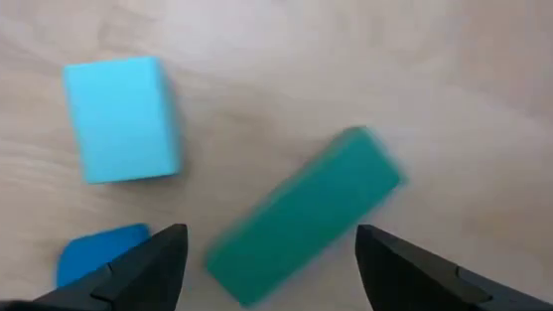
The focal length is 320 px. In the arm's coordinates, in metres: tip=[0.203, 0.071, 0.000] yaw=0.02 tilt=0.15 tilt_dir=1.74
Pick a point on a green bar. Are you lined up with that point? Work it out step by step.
Green bar: pixel (304, 215)
Spot straight below the gripper: (272, 229)
Error right in the image: about 0.011 m
Error up in the image: about 0.005 m
Image right, in the arm's axes = (cos(yaw), sin(yaw)) = (cos(0.02), sin(0.02)) = (1.000, 0.020)
Image up, in the arm's axes = (-sin(yaw), cos(yaw)) = (-0.020, 1.000)
Move = error right * image right + error up * image up = 0.011 * (1.000, 0.020) + 0.005 * (-0.020, 1.000) = (0.011, 0.005) m
New position = tip + move = (0.203, 0.071) + (0.011, 0.005) = (0.214, 0.076) m
Length of the move = sqrt(0.011^2 + 0.005^2) = 0.012 m
Lined up (within 0.02 m)? 0.012 < 0.02, so yes
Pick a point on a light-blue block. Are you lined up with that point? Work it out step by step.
Light-blue block: pixel (121, 118)
Spot straight below the gripper: (272, 229)
Error right in the image: about -0.048 m
Error up in the image: about 0.039 m
Image right, in the arm's axes = (cos(yaw), sin(yaw)) = (cos(0.02), sin(0.02)) = (1.000, 0.020)
Image up, in the arm's axes = (-sin(yaw), cos(yaw)) = (-0.020, 1.000)
Move = error right * image right + error up * image up = -0.048 * (1.000, 0.020) + 0.039 * (-0.020, 1.000) = (-0.049, 0.038) m
New position = tip + move = (0.203, 0.071) + (-0.049, 0.038) = (0.154, 0.109) m
Length of the move = sqrt((-0.049)^2 + 0.038^2) = 0.062 m
Lined up (within 0.02 m)? 0.062 >= 0.02, so no
